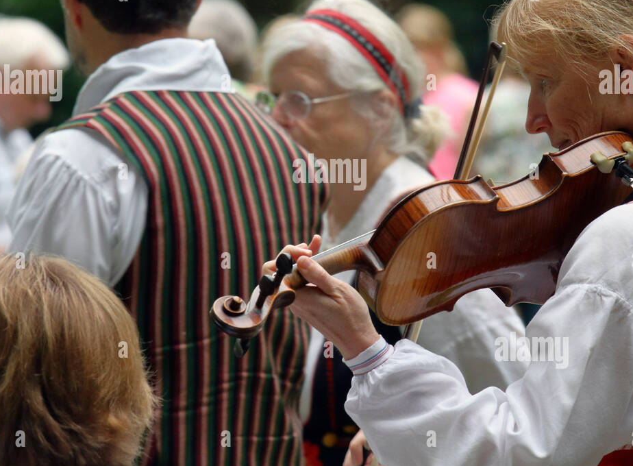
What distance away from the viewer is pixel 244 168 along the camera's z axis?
2.17 m

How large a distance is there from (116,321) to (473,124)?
85cm

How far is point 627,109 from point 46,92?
11.2ft

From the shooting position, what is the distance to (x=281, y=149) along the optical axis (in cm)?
226

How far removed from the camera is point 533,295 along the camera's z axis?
1.77 meters

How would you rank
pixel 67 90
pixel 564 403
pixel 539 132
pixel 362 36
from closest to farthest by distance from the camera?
pixel 564 403
pixel 539 132
pixel 362 36
pixel 67 90

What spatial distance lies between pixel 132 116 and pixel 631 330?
44.1 inches

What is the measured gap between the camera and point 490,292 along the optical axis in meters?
2.32

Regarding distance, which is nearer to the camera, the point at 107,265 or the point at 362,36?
the point at 107,265

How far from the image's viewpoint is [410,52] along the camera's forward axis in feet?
9.24

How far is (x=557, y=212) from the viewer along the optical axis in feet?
5.51

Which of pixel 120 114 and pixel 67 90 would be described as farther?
pixel 67 90

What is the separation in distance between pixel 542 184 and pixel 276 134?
77 centimetres

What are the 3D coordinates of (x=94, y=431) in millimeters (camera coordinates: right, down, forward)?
(-339, 303, 1546)

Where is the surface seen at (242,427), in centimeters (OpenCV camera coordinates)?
(-16, 41, 216)

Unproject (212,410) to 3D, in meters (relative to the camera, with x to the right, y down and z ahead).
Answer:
(-0.22, 0.37, 2.11)

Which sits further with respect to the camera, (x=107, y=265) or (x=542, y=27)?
(x=107, y=265)

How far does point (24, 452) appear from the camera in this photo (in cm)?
153

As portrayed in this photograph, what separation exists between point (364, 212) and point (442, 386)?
1.18m

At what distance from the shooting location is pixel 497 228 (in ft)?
5.43

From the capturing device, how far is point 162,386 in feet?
6.79

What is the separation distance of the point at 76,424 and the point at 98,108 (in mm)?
781

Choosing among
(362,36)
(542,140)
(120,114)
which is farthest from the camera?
(542,140)
